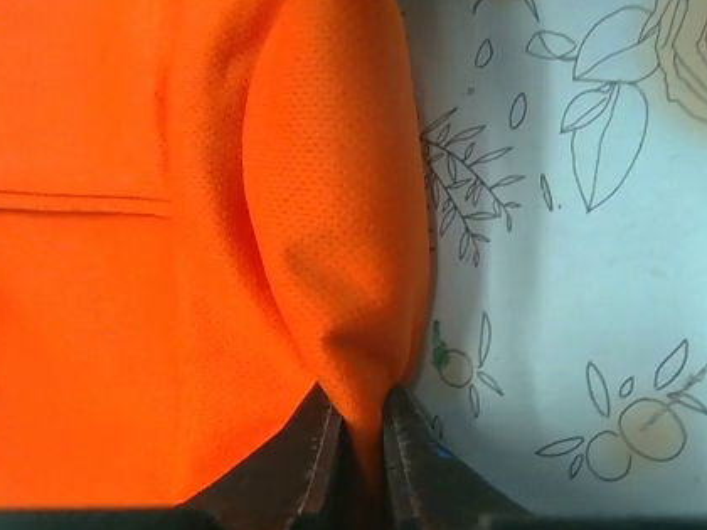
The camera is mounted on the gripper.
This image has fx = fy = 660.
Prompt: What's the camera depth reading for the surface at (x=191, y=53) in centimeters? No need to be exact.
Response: 16

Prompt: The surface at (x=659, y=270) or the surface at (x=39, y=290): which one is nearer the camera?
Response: surface at (x=659, y=270)

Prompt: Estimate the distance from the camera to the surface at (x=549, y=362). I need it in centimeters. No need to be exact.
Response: 14

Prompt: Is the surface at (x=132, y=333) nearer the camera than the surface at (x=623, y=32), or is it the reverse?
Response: surface at (x=623, y=32)

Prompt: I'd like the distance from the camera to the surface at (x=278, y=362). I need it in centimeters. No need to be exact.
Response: 15

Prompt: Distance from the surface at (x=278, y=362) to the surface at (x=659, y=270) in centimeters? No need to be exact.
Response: 8

